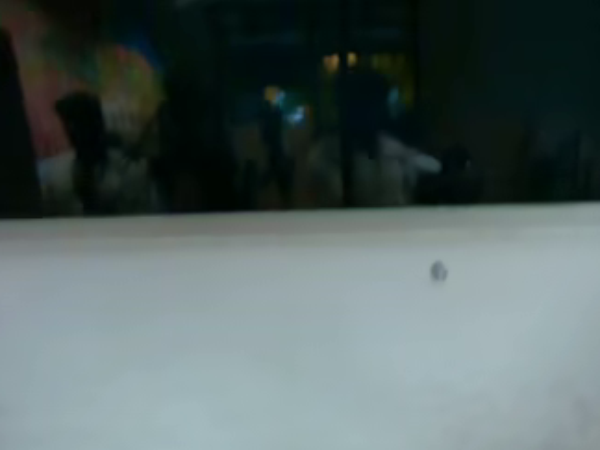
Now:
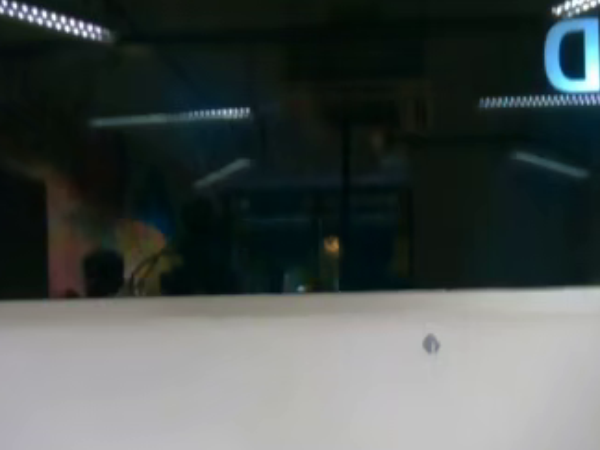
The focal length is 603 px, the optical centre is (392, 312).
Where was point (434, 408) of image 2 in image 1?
[439, 333]
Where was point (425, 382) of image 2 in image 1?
[430, 308]
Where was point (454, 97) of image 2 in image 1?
out of view
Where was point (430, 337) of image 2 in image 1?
[439, 264]
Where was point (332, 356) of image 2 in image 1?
[335, 282]
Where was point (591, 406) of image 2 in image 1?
[599, 332]
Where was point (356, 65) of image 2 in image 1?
out of view
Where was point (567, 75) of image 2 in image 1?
out of view
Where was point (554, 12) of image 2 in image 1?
out of view
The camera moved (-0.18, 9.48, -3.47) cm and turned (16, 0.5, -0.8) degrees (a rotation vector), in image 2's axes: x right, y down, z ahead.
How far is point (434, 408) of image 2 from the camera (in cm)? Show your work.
Match in image 1: (439, 333)
Lens distortion: small
Corrected for the turn = (439, 333) rotated by (-16, -0.5, 0.8) degrees = (434, 508)
Shift in y = 508 - 408 = 100 px
Pixels from centre = 508 - 312 = 196 px
Depth = (focal length * move down - pixels from centre * move ahead) / shift = (603 * 9.48 - 196 * (-3.47)) / 100 = (5716.44 - (-680.12)) / 100 = 6396.56 / 100 = 64.0 cm
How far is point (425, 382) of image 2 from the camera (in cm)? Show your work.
Match in image 1: (430, 308)
Lens distortion: small
Corrected for the turn = (430, 308) rotated by (-16, -0.5, 0.8) degrees = (425, 481)
Shift in y = 481 - 382 = 99 px
Pixels from centre = 481 - 312 = 169 px
Depth = (focal length * move down - pixels from centre * move ahead) / shift = (603 * 9.48 - 169 * (-3.47)) / 99 = (5716.44 - (-586.43)) / 99 = 6302.87 / 99 = 63.7 cm
